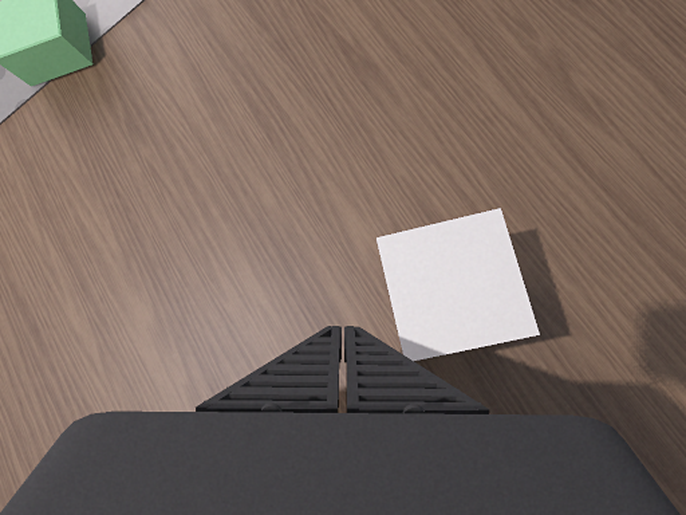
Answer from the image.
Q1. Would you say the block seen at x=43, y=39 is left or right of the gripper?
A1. left

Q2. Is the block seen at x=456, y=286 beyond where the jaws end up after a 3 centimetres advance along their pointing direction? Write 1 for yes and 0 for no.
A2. 0

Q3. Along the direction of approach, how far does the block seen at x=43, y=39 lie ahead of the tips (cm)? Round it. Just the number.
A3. 15

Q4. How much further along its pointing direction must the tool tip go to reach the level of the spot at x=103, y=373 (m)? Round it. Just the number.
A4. 0.05

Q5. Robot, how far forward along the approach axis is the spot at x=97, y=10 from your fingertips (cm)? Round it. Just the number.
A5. 19

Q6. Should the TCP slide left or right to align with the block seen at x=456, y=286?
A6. right

